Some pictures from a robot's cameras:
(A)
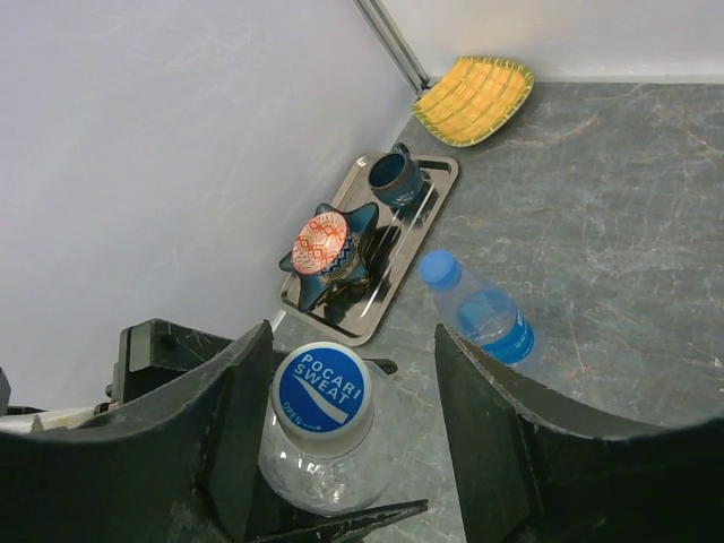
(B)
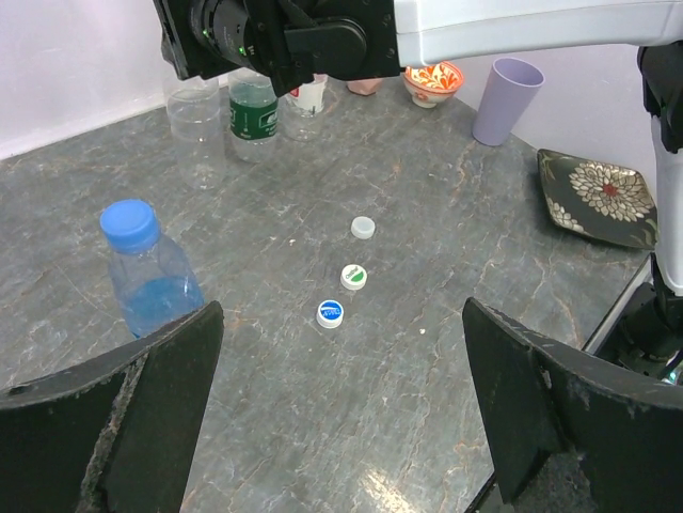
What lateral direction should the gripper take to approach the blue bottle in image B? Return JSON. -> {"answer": "left"}
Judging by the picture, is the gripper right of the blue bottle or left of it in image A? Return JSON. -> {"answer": "left"}
